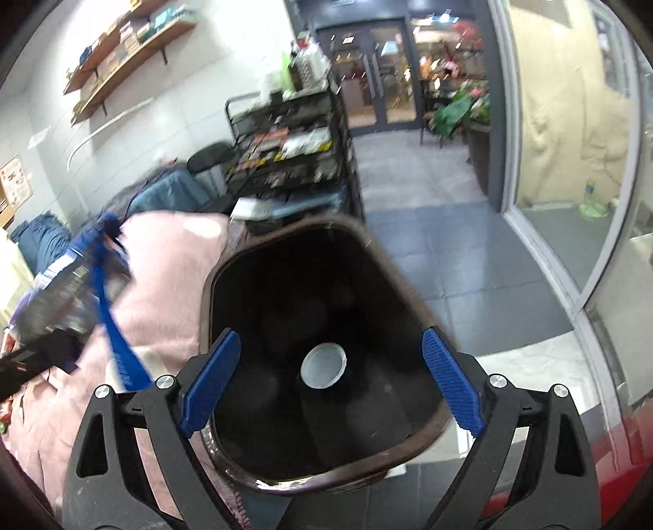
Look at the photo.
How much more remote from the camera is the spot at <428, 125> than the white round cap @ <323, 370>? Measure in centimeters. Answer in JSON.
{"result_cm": 283.0}

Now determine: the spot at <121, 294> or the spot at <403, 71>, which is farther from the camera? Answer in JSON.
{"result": "spot at <403, 71>"}

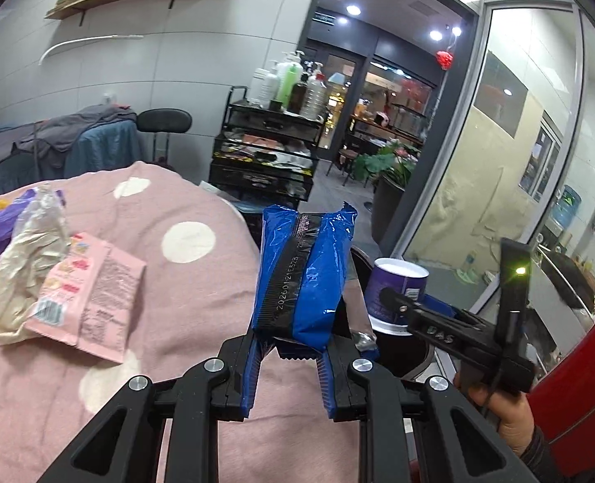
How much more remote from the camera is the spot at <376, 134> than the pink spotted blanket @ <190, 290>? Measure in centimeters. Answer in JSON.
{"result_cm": 371.2}

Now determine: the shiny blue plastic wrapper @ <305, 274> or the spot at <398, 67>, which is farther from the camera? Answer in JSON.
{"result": "spot at <398, 67>"}

